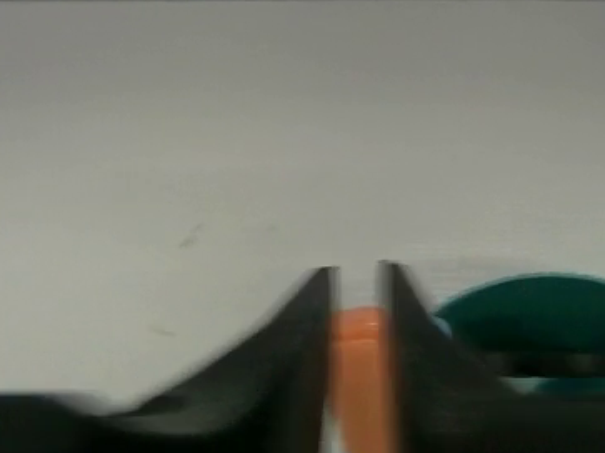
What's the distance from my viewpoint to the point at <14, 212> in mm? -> 385
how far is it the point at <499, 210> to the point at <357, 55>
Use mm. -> 142
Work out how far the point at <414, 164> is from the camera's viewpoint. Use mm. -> 370
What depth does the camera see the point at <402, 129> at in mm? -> 384
